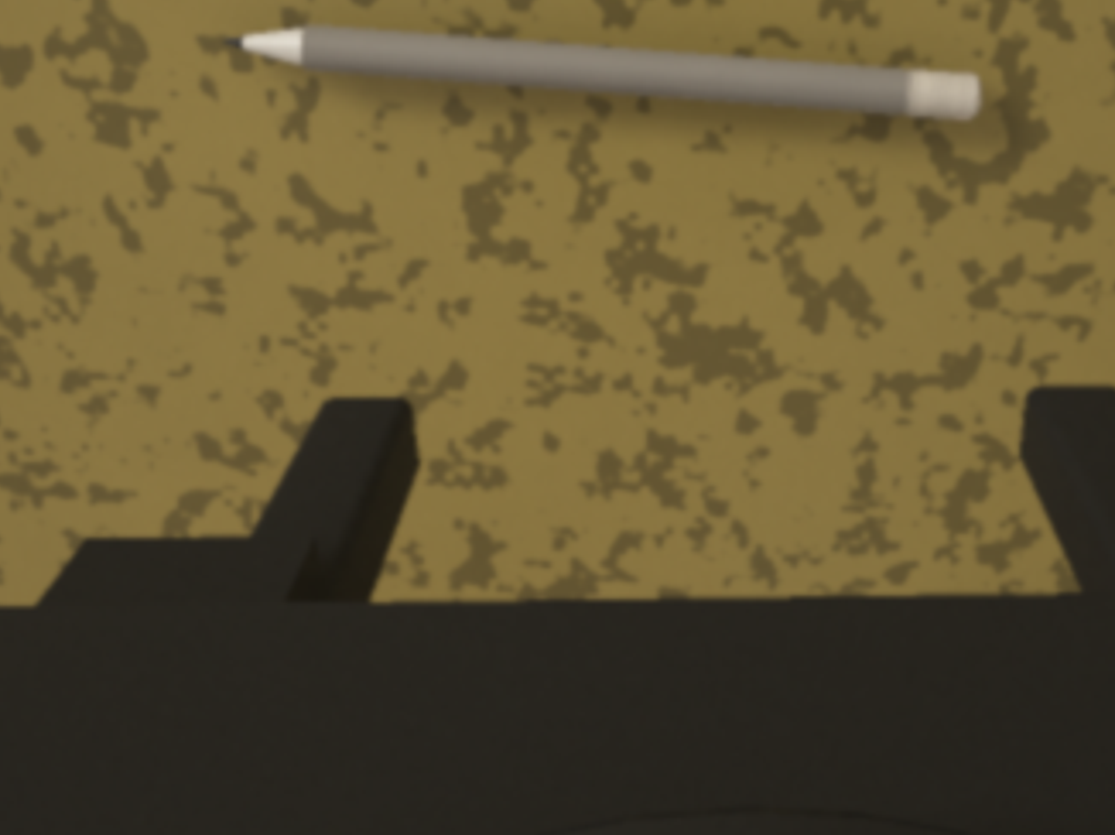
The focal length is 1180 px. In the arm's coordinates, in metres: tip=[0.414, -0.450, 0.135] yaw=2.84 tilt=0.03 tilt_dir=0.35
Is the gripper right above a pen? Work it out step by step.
Pen: pixel (620, 70)
Going straight down, the gripper lands at: (717, 185)
Offset right in the image: about -0.016 m
Offset up in the image: about 0.023 m
Image right, in the arm's axes = (cos(yaw), sin(yaw)) = (cos(2.84), sin(2.84)) = (-0.955, 0.297)
Image up, in the arm's axes = (-sin(yaw), cos(yaw)) = (-0.297, -0.955)
Move = offset right * image right + offset up * image up = -0.016 * (-0.955, 0.297) + 0.023 * (-0.297, -0.955) = (0.008, -0.027) m
New position = tip + move = (0.414, -0.450) + (0.008, -0.027) = (0.422, -0.477) m
Length of the move = sqrt(0.008^2 + (-0.027)^2) = 0.028 m
Lined up (within 0.02 m)? 0.028 >= 0.02, so no
